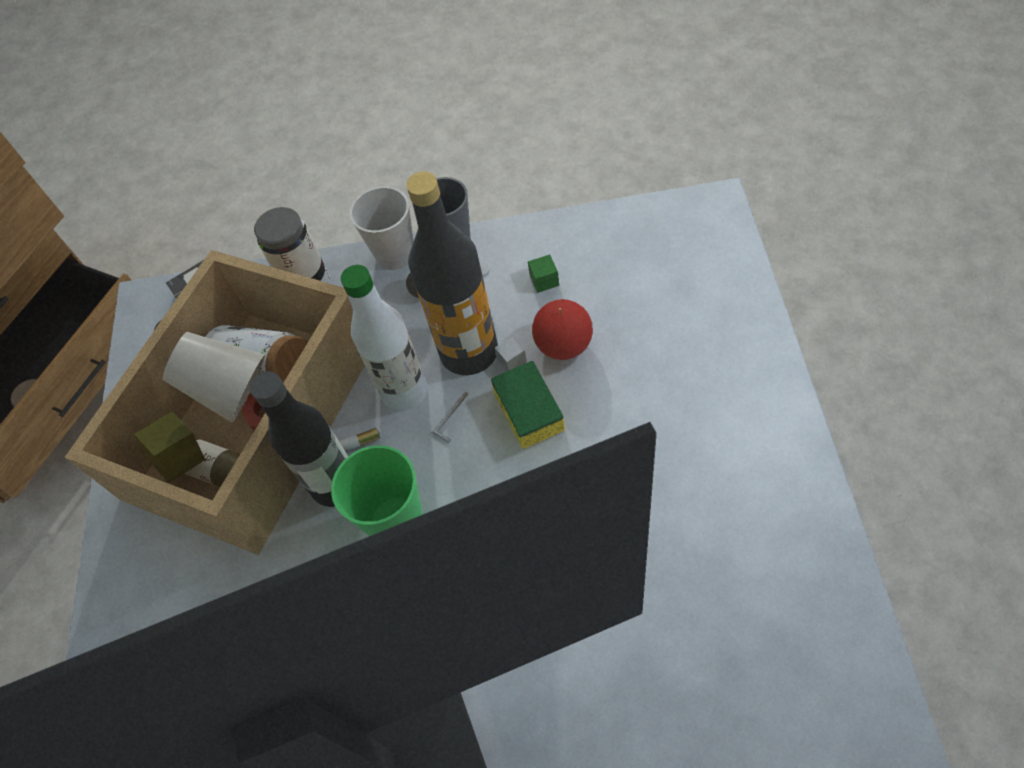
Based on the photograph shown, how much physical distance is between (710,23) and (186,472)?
2.373 meters

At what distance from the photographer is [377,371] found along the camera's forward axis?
980 millimetres

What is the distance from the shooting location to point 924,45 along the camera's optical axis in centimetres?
259.6

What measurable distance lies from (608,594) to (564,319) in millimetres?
400

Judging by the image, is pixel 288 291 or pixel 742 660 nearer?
pixel 742 660

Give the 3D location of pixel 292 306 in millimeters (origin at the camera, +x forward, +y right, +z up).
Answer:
(1079, -275, 97)

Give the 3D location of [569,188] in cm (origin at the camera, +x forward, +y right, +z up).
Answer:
(246.1, 16.4, 55.9)

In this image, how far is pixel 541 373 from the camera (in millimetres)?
1063

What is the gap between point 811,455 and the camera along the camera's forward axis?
0.970 m

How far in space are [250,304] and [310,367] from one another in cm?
20.9

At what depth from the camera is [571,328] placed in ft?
3.333

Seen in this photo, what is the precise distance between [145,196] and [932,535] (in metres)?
2.349

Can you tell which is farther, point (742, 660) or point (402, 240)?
point (402, 240)

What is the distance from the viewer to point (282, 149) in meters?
2.671

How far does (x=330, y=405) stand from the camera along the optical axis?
1.041 meters

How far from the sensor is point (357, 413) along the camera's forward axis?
106.3 cm

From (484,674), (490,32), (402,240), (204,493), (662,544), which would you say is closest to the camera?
(484,674)
